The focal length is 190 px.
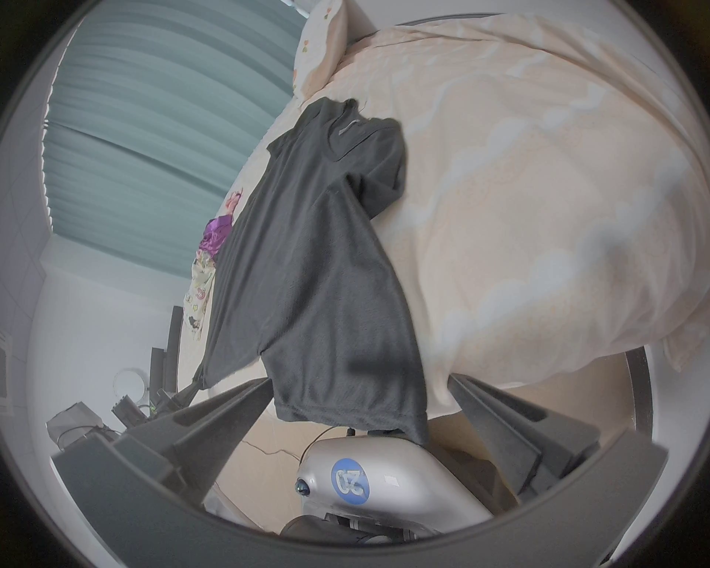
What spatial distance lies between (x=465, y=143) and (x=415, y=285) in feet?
0.324

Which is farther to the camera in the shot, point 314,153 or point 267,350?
point 314,153

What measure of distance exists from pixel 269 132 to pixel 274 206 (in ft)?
2.889

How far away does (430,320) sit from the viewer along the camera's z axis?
0.317ft

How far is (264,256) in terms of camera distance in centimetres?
26.1

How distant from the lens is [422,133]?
0.399ft

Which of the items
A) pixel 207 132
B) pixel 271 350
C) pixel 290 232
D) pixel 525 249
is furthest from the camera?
pixel 207 132

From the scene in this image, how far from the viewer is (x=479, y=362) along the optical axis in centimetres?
7.9

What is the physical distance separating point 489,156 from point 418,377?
0.437 ft

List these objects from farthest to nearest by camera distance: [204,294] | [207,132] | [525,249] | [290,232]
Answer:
[207,132], [204,294], [290,232], [525,249]

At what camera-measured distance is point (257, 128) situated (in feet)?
3.753

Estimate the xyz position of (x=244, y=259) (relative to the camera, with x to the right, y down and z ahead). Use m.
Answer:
(-0.202, -0.046, 0.326)

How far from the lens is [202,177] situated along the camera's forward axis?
51.32 inches

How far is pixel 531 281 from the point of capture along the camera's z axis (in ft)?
0.224

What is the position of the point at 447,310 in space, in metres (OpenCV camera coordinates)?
(0.048, 0.013, 0.092)

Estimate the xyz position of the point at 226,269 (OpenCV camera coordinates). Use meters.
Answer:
(-0.314, -0.037, 0.419)

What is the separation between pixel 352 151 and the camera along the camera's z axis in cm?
17.2

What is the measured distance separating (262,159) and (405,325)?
2.441ft

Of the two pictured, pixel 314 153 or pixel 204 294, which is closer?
pixel 314 153

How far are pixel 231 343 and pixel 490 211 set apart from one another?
368 millimetres

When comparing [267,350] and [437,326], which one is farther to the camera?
[267,350]

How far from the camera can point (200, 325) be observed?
21.95 inches

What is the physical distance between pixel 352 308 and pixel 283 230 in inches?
6.60
